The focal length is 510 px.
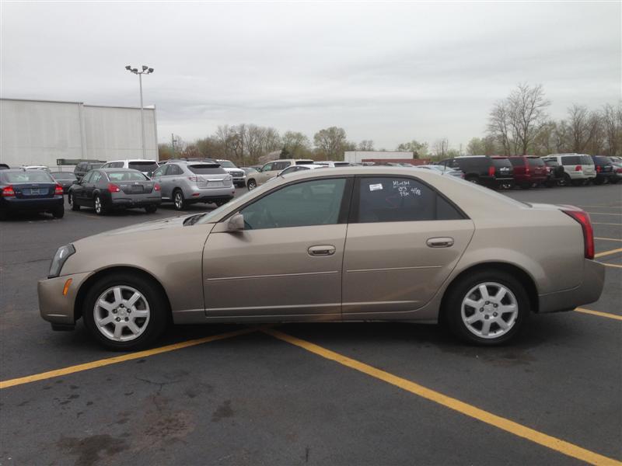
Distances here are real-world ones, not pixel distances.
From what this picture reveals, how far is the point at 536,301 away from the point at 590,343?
26.0 inches

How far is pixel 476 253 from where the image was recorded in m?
4.24

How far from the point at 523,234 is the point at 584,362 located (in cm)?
112

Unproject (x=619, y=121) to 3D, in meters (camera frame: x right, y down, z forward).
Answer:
(43.27, -15.66, 71.81)

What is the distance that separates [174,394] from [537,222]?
3.23 metres

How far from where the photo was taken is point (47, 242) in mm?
10875

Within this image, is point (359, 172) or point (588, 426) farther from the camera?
point (359, 172)

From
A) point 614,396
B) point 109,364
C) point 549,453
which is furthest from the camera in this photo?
point 109,364

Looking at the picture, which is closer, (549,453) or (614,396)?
(549,453)

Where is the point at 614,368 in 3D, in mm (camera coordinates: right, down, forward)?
(2354, 1052, 3967)

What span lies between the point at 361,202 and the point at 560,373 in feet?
6.72

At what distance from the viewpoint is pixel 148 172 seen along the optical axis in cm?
2252

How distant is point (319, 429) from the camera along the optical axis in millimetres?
3111

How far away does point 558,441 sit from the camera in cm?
296

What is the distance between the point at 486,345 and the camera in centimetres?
438

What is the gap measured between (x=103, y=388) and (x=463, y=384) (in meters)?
2.62

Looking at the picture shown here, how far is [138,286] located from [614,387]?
147 inches

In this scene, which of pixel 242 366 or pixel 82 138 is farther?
pixel 82 138

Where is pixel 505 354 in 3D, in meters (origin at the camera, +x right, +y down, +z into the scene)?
(1.62, 1.01, 4.27)

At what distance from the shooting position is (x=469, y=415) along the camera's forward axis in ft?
10.7

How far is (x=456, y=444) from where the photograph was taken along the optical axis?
116 inches

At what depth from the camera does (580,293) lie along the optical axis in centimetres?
439

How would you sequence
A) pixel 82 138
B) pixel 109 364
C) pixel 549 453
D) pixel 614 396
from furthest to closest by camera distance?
1. pixel 82 138
2. pixel 109 364
3. pixel 614 396
4. pixel 549 453
